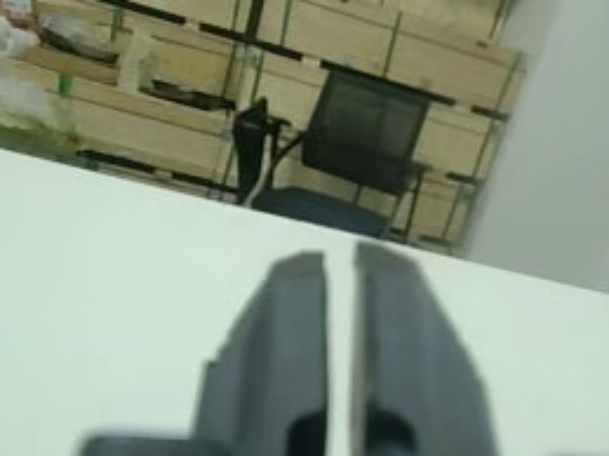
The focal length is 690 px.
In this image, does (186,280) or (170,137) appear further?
(170,137)

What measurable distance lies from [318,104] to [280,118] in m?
0.142

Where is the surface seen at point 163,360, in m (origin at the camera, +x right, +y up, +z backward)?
(-0.069, -0.065, -0.337)

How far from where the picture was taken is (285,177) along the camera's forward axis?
2.541 meters

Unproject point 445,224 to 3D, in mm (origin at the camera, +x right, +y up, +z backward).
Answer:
(571, 13, -2808)

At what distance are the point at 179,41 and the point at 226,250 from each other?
2.166 meters

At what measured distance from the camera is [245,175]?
7.981ft

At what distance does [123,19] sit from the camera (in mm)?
2533

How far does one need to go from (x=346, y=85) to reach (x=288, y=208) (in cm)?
45.3

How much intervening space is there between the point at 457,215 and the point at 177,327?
8.270 ft

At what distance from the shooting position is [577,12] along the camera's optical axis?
2.517 m

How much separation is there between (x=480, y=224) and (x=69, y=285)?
2408mm

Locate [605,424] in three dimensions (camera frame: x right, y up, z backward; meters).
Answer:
(0.178, -0.115, -0.391)

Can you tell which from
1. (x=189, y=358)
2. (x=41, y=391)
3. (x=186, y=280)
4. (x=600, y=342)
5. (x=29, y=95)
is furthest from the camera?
(x=29, y=95)

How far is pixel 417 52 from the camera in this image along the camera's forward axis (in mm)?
2657

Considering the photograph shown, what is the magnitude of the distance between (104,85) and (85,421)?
2.343m

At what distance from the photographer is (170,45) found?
2.571 meters

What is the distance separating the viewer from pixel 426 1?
271.7cm

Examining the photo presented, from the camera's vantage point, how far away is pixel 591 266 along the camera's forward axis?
270.2 centimetres

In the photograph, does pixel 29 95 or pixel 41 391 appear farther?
pixel 29 95

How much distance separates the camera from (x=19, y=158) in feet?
2.171

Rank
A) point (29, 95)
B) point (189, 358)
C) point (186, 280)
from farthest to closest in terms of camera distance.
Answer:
point (29, 95) > point (186, 280) > point (189, 358)
